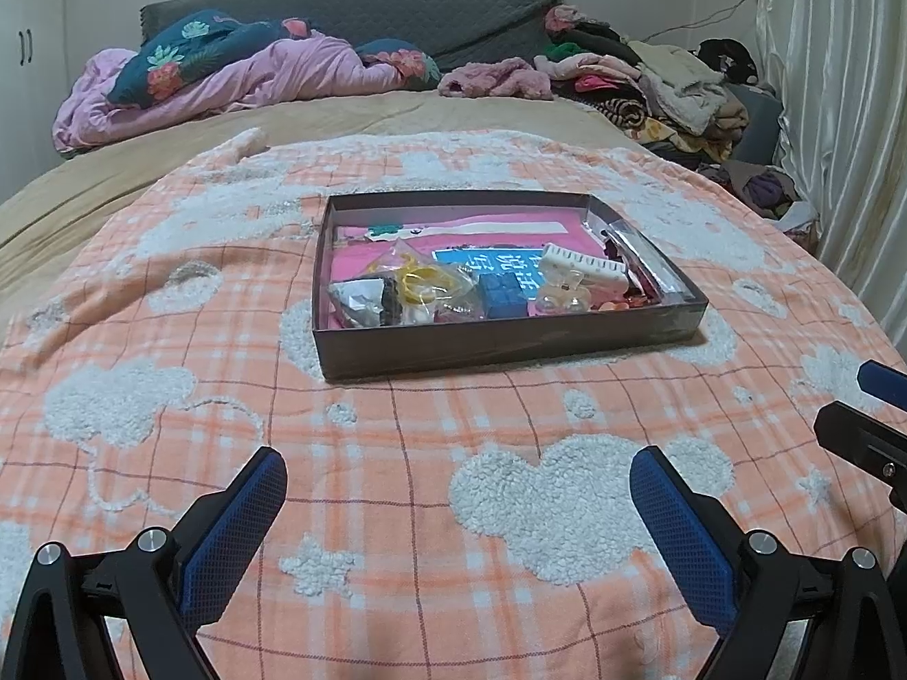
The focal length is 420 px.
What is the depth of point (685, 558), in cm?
7.4
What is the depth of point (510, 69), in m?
1.397
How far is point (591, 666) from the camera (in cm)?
14.2
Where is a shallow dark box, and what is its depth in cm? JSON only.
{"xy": [351, 354], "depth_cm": 25.4}
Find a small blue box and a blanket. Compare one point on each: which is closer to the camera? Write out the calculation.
Small blue box: at (504, 298), depth ≈ 30.0 cm
Blanket: at (412, 604), depth ≈ 16.4 cm
Depths: 16.4 < 30.0
Closer: blanket
